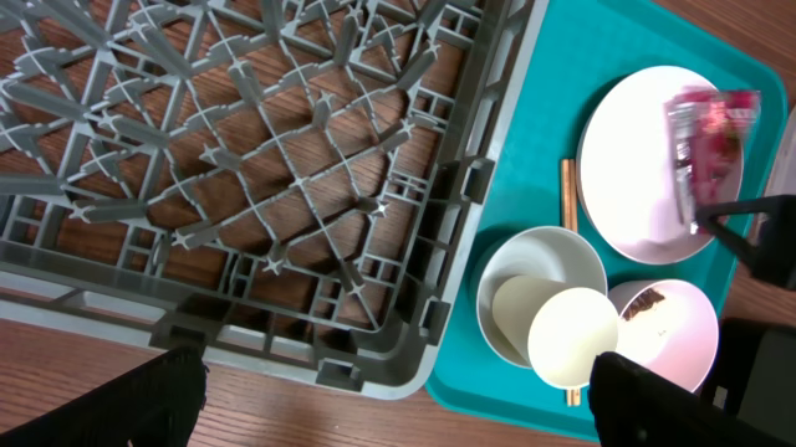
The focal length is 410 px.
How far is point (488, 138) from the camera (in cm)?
25.8
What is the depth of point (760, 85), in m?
0.414
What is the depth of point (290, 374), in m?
0.238
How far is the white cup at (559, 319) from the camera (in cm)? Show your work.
Actual span ≈ 7.0 cm
Opposite edges: (521, 356), (592, 290)
Span in the image = √((592 − 521)² + (356 − 290)²) = 97 px
Depth = focal length × actual span / span in the image = 410 × 7.0 / 97 = 29.6 cm
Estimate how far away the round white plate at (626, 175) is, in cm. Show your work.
Actual span ≈ 18.1 cm
Opposite edges: (643, 262), (647, 68)
Span in the image = √((647 − 643)² + (262 − 68)²) = 194 px
Depth = focal length × actual span / span in the image = 410 × 18.1 / 194 = 38.3 cm
